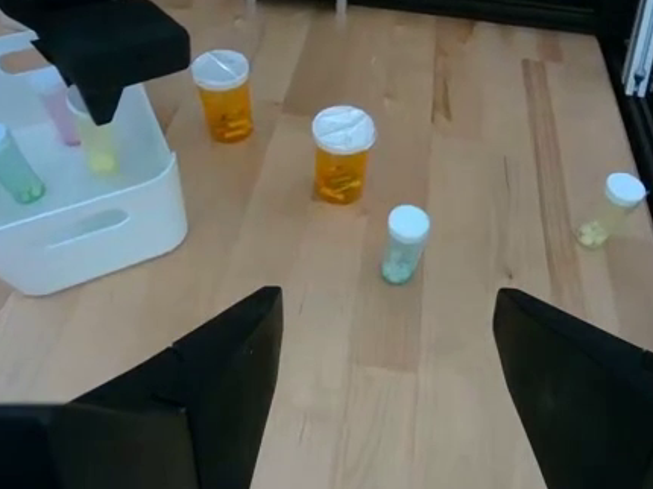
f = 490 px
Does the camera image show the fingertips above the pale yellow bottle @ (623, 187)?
No.
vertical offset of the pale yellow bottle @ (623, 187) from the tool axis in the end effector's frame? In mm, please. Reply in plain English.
The TCP, moving up or down in the gripper's frame to center on the pale yellow bottle @ (623, 187), needs to go 32 mm down.
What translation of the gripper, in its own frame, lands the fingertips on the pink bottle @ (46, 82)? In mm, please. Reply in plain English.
I'd say 238 mm to the left, 36 mm up and 292 mm forward.
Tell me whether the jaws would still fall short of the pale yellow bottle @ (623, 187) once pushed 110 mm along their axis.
Yes.
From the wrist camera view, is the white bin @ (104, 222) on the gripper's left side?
Yes.
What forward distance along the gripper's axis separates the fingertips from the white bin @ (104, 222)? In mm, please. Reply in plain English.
Around 192 mm forward.
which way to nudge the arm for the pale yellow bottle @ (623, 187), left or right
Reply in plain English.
Right, judging by the image.
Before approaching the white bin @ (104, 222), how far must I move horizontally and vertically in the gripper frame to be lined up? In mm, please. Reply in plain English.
To line the gripper up with the white bin @ (104, 222) in its own frame, it should move 160 mm to the left and 43 mm down.
